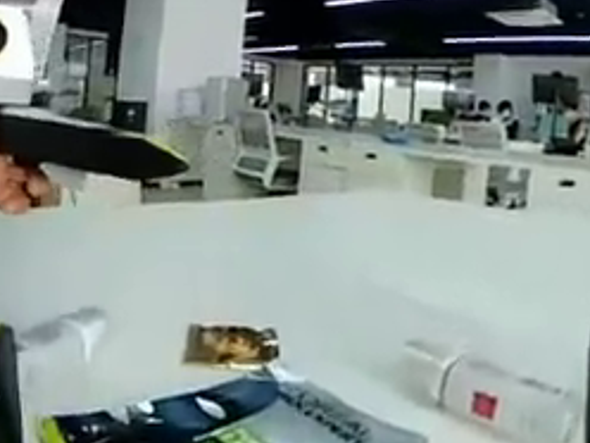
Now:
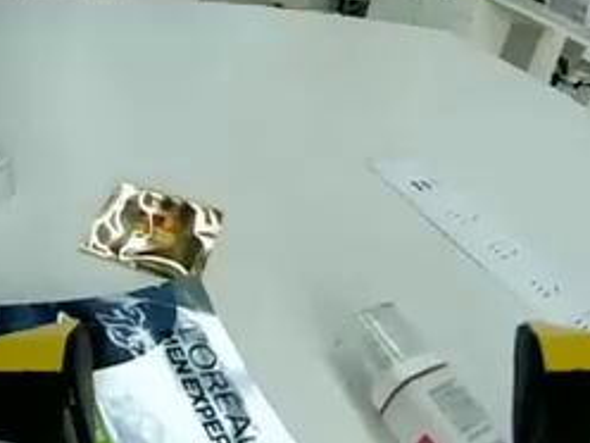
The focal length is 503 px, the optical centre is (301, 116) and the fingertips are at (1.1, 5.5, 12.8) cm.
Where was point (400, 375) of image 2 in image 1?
[444, 367]
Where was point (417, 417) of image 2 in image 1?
[465, 383]
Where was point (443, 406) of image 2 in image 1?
[477, 370]
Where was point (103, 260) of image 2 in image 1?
[204, 366]
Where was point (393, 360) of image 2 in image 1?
[436, 363]
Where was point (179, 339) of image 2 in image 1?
[288, 393]
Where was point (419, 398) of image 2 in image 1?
[462, 372]
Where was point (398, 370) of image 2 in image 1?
[442, 366]
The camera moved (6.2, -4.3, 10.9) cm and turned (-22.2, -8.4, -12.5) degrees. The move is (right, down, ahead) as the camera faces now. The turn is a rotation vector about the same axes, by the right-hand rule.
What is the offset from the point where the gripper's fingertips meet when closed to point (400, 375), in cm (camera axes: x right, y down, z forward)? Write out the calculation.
Match in image 1: (444, 367)
Lens distortion: too large to triangulate
Estimated depth ≈ 17.6 cm
Right of the camera ≈ 3.9 cm
Down from the camera ≈ 10.2 cm
Offset = (right, down, depth) - fingertips = (3.9, 10.2, 17.6) - (1.1, 5.5, 12.8) = (2.8, 4.7, 4.8) cm
Between the fingers? no
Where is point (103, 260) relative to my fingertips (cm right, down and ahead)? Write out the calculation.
Match in image 1: (204, 366)
Lens distortion: large, but it has little effect on this depth
Corrected for the turn = (204, 366) rotated by (22.2, 8.4, 12.5) degrees = (259, 136)
Shift in x = 259 - 103 = 156 px
Pixels from centre = 259 - 301 = -42 px
Depth = (focal length · move right - pixels from centre · move ahead) / shift = (503 · 6.2 - (-42) · 10.9) / 156 = (3118.6 - (-457.8)) / 156 = 3576.4 / 156 = 22.9 cm
Right of the camera ≈ -9.8 cm
Down from the camera ≈ 7.2 cm
Offset = (right, down, depth) - fingertips = (-9.8, 7.2, 22.9) - (1.1, 5.5, 12.8) = (-10.9, 1.7, 10.1) cm
Between the fingers? no
